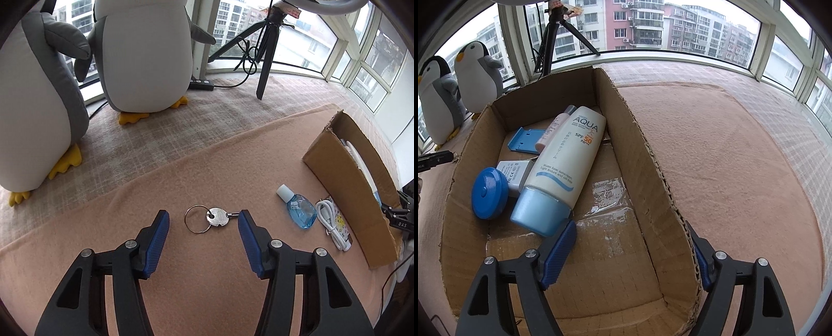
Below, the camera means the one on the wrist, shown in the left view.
### The tripod at pixel (x=266, y=51) vs the peach cloth at pixel (x=207, y=284): is the first one nearer the camera?
No.

### Please tell me the depth of the key at pixel (x=218, y=216) as seen from the camera. Tell me briefly.
13.5 cm or so.

### Distance of the point at (x=250, y=199) from the lens? Tell me briefly.
Close to 15.2 cm.

### Which is nearer to the camera, would you say: the small blue bottle at pixel (x=299, y=208) or the point at (x=228, y=134)? Tell me briefly.
Going with the small blue bottle at pixel (x=299, y=208).

### Give me the depth of the point at (x=182, y=143). Tell me briefly.
17.9 cm, roughly.

### What's the z-distance of the point at (x=174, y=67) from the camera? Tell me briefly.
It's about 15.3 cm away.

### Tell me the distance from the viewpoint to the point at (x=183, y=158). Tell me briefly.
About 16.5 cm.

